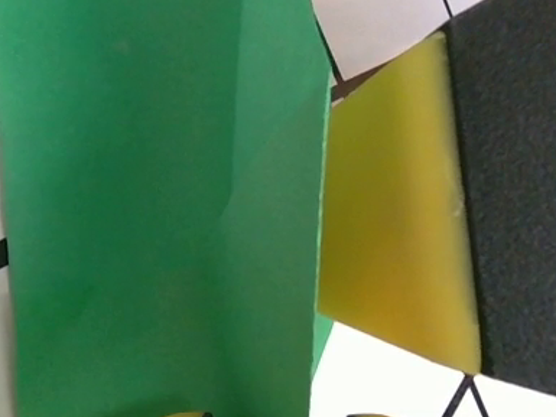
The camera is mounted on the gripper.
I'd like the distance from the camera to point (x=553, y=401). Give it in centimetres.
22.7
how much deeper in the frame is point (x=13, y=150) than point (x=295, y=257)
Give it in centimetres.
2.1
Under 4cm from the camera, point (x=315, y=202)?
nope
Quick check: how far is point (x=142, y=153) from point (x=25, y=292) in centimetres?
3.4
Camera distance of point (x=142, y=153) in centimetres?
10.9
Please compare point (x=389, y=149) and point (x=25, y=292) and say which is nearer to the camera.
point (x=389, y=149)
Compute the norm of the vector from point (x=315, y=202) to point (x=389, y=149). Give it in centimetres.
1.1
